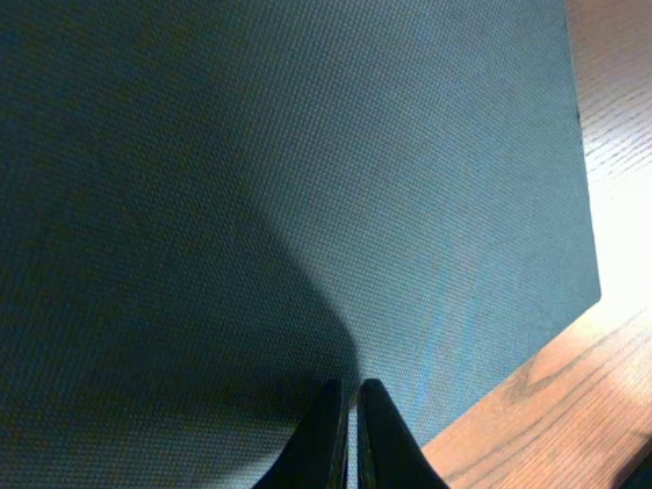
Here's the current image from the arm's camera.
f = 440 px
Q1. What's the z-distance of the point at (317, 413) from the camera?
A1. Roughly 7.5cm.

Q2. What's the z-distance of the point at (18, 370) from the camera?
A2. Roughly 7.8cm.

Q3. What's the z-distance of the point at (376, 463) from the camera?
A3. Roughly 6.0cm.

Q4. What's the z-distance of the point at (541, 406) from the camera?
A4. Roughly 27.9cm.

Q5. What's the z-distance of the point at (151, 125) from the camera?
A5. Roughly 8.5cm.

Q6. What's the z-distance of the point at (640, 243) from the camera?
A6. Roughly 29.8cm.

